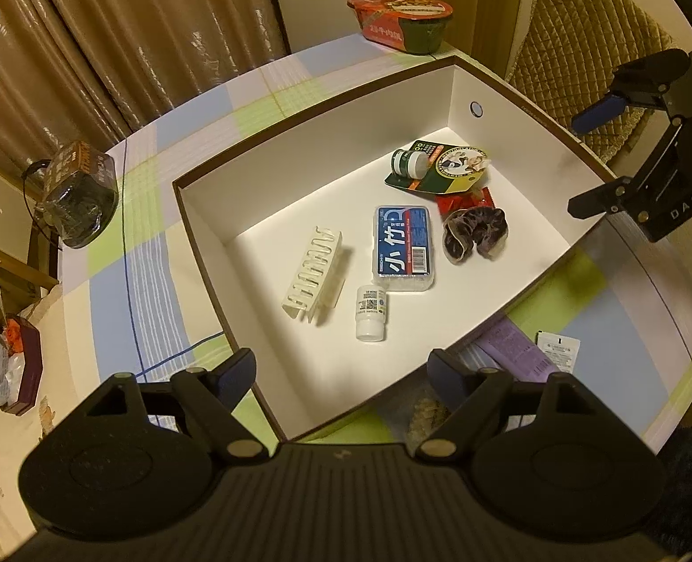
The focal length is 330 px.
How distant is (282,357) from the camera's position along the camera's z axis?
1.001 ft

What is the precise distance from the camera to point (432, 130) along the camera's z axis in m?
0.40

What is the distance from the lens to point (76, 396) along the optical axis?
0.31 meters

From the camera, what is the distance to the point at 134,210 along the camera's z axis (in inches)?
16.11

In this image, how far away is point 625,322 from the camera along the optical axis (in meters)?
0.27

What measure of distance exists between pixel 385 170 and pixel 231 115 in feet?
0.92

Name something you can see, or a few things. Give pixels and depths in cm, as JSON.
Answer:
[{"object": "red-lidded noodle bowl", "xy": [406, 19], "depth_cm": 40.5}, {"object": "green card packet", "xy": [446, 166], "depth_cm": 35.3}, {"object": "small white bottle", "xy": [371, 311], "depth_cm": 28.9}, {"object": "red snack packet", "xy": [464, 198], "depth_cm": 32.1}, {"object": "quilted cushion", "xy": [584, 48], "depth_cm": 50.6}, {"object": "white box", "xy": [314, 167], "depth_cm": 34.8}]

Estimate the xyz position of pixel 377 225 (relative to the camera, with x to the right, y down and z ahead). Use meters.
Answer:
(0.030, -0.054, 0.320)

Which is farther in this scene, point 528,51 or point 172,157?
point 528,51

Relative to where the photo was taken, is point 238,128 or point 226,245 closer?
point 226,245

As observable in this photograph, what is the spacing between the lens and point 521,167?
1.071 feet

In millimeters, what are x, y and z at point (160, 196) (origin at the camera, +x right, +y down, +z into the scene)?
(-267, -121, 413)

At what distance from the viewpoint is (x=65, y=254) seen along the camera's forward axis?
395 millimetres

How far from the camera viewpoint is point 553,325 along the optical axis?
0.944 ft

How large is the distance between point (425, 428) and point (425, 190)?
0.789 feet

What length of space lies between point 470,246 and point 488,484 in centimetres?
28.0

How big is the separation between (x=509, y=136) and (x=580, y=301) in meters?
0.20

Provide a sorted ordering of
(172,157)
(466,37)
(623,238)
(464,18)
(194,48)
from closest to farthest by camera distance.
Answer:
1. (623,238)
2. (172,157)
3. (464,18)
4. (466,37)
5. (194,48)
